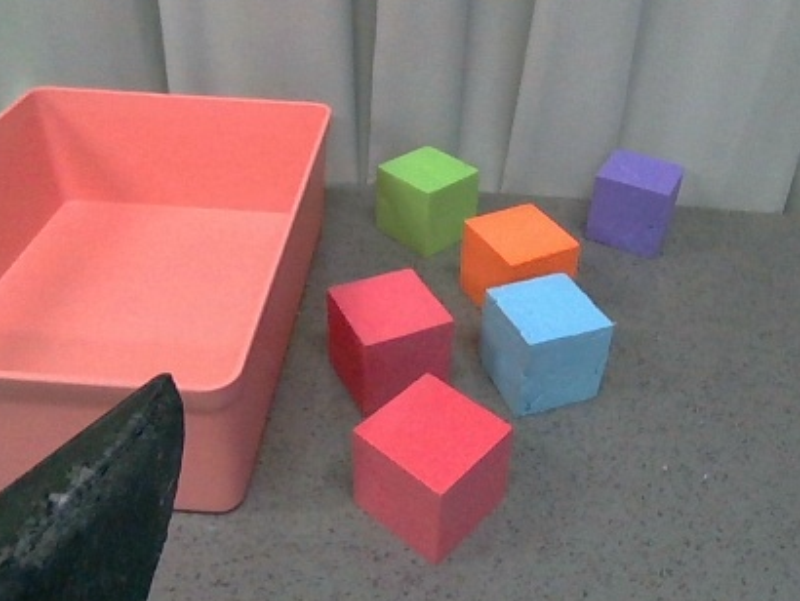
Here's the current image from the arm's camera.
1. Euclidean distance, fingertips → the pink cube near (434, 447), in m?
0.295 m
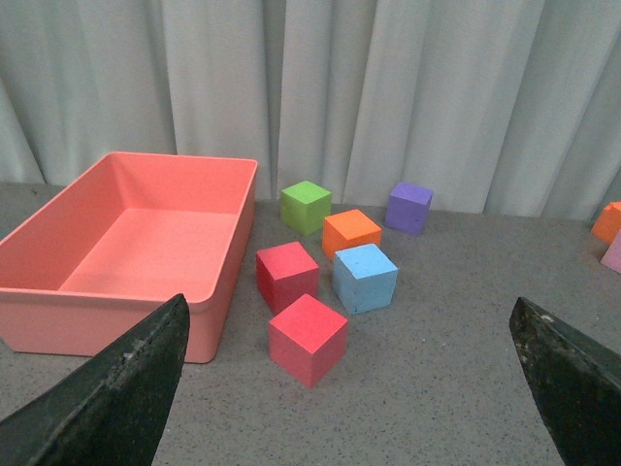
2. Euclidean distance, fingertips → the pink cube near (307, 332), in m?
0.294 m
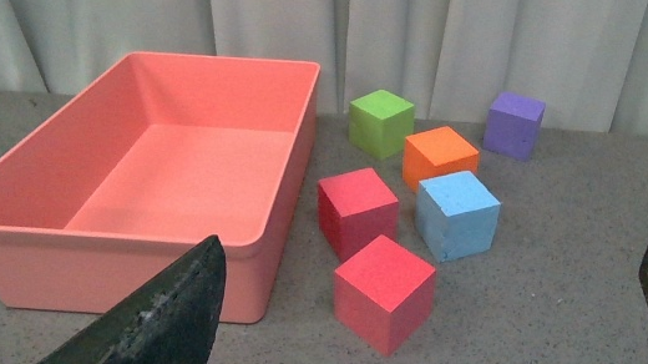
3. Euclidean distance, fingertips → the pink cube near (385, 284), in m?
0.293 m
